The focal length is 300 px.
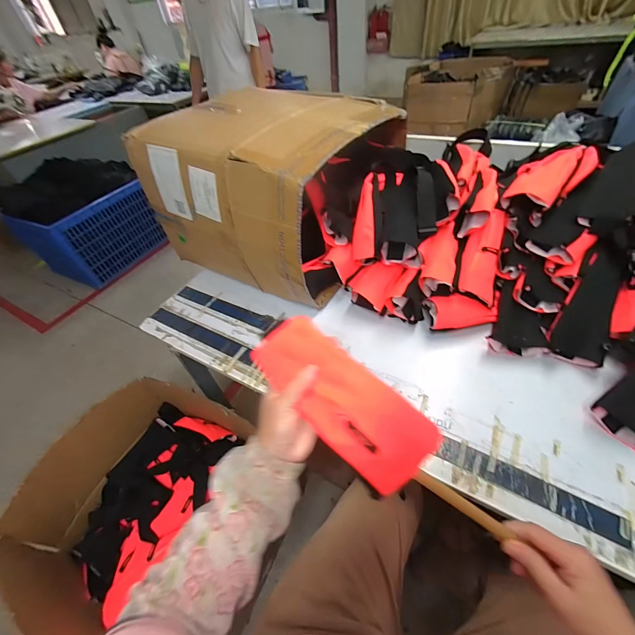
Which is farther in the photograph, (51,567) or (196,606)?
(51,567)

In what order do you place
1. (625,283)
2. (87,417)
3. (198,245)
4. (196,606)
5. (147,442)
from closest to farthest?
1. (196,606)
2. (625,283)
3. (198,245)
4. (87,417)
5. (147,442)

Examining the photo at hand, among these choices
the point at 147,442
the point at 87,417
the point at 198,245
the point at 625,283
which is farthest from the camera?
the point at 147,442

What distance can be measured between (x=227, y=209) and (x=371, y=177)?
34.6 cm

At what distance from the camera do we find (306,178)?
0.50 meters

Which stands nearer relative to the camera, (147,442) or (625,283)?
(625,283)

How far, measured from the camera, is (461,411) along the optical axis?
1.797ft

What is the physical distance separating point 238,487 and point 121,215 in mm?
2243

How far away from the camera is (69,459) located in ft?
2.80

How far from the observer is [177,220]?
74.2 centimetres

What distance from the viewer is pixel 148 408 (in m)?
1.02

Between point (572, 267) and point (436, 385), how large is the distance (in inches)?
13.58

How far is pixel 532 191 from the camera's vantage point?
60.5cm

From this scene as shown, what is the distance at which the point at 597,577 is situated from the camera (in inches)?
11.78

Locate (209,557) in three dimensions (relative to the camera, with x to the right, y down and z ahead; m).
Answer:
(-0.109, 0.241, 0.308)

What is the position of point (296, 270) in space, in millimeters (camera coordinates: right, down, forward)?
(-42, -97, 602)

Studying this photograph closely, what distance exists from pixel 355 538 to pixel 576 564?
0.28 m

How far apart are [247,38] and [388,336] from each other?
1875 millimetres

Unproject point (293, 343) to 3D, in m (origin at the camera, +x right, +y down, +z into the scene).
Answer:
(-0.027, 0.028, 0.339)

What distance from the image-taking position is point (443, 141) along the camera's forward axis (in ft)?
2.72

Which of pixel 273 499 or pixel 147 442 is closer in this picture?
pixel 273 499

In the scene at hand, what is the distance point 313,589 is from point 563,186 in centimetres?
85.3

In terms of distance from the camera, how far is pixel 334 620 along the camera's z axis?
42.9 centimetres
